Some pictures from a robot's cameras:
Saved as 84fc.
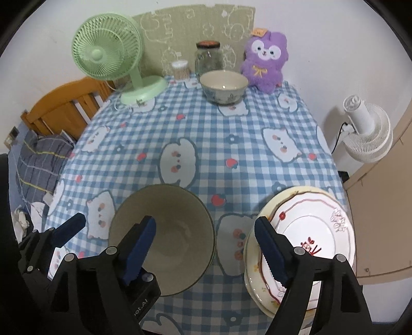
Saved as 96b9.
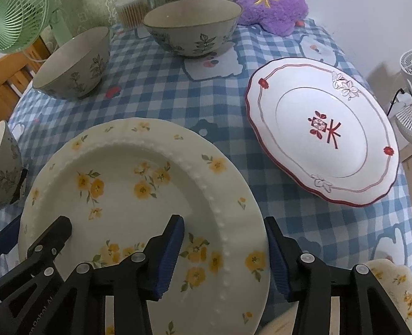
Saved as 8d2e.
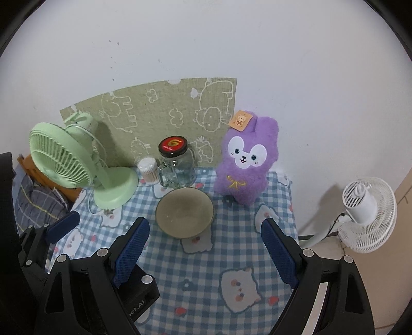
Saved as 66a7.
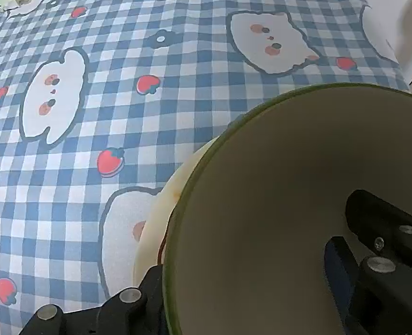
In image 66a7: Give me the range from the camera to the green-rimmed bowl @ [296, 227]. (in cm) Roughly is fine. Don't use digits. eleven centimetres
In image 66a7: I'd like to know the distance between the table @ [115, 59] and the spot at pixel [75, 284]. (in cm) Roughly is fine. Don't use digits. twenty-one centimetres
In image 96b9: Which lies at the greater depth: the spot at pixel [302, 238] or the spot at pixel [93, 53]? the spot at pixel [93, 53]
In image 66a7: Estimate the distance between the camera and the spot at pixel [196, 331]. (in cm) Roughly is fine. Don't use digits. seven centimetres
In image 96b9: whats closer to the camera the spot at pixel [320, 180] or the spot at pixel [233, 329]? the spot at pixel [233, 329]
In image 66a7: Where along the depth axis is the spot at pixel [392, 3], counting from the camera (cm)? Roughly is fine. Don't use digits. fifty-three centimetres
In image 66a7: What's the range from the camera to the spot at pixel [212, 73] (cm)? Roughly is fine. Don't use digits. twenty-six centimetres
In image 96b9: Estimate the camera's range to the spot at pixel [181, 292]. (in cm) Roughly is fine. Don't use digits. ten centimetres
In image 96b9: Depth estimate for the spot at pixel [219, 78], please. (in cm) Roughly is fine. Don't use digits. twenty-one centimetres
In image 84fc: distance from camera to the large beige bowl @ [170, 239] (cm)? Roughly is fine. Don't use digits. eighteen centimetres
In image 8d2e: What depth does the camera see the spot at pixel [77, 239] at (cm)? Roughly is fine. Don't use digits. thirty-four centimetres
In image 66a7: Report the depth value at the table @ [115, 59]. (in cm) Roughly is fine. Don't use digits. twenty-seven centimetres
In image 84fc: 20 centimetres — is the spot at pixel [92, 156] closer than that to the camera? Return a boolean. false
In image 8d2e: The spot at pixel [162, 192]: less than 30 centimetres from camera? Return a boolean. false
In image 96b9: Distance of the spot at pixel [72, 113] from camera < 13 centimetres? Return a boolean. false
